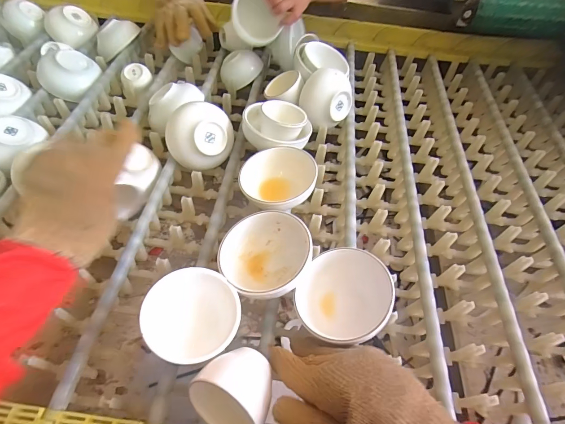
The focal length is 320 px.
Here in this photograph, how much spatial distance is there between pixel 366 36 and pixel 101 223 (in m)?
0.77

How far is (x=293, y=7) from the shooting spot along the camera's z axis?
59.9 cm

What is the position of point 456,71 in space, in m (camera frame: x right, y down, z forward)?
(0.425, -0.343, 0.789)

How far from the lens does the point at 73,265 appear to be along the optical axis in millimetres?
321

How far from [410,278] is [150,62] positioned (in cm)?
70.3

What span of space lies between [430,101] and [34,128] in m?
0.80

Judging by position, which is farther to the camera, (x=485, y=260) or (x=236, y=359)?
(x=485, y=260)

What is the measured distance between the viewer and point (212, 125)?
0.51 meters

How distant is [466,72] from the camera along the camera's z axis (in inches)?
31.21

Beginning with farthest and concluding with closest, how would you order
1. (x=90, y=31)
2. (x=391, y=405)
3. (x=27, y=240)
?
(x=90, y=31)
(x=27, y=240)
(x=391, y=405)

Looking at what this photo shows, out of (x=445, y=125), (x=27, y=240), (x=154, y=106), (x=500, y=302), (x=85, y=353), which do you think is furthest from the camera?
(x=445, y=125)

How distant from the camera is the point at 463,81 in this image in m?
0.78

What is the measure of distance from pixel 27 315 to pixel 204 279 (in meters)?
0.16

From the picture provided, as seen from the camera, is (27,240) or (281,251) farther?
(281,251)

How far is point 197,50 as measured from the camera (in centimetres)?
72.4

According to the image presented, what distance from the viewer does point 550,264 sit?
49.0 cm

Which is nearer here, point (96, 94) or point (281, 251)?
point (281, 251)

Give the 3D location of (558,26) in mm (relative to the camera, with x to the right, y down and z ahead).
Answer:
(567, -381, 665)

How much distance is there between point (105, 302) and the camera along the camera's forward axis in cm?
39.7

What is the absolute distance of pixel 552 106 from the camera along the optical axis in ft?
2.38

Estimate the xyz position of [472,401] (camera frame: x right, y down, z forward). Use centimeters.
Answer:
(22.7, 22.6, 38.6)

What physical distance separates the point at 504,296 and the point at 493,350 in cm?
10.1

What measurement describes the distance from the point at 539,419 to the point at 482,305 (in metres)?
0.16
